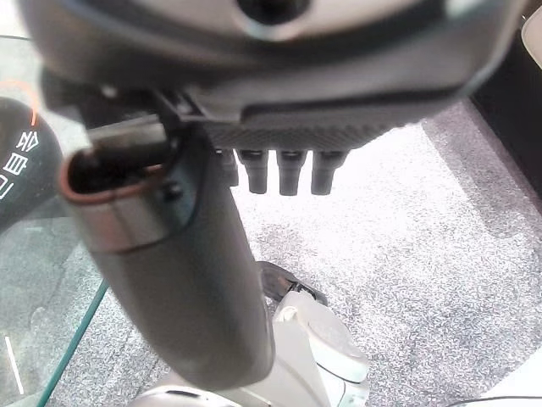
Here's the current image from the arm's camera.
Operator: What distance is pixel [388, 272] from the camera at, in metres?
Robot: 0.590 metres.
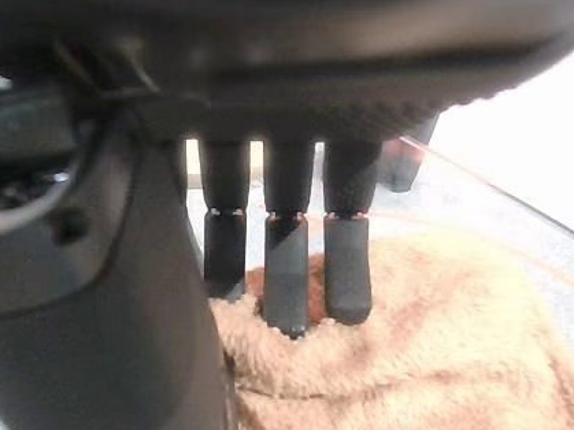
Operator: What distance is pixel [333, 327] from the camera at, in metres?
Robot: 0.126 metres.
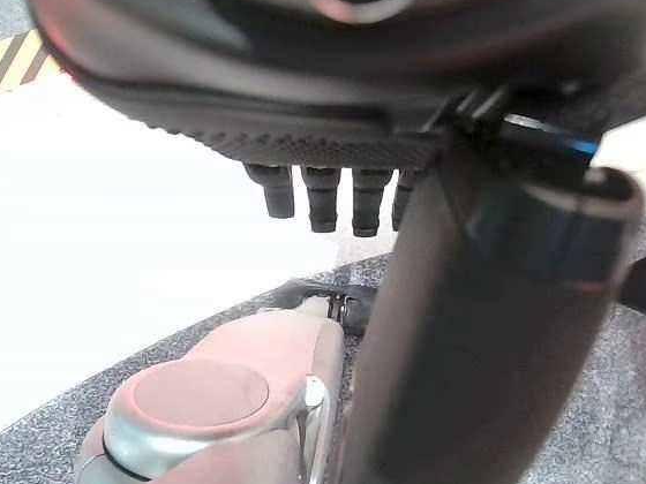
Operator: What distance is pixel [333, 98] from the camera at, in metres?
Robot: 0.069 metres.
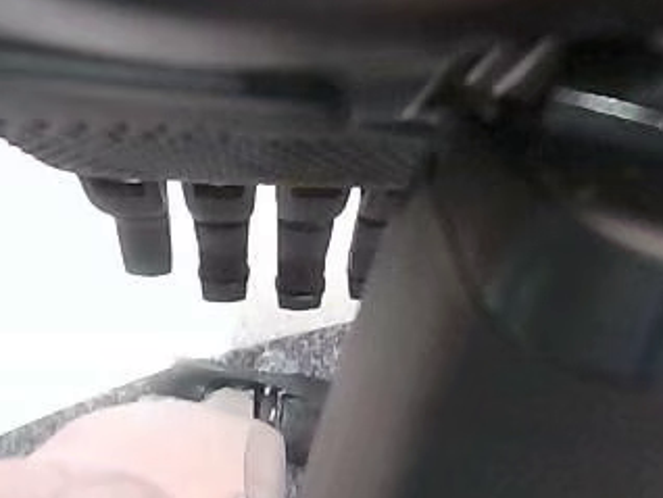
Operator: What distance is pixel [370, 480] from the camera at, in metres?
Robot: 0.069 metres.
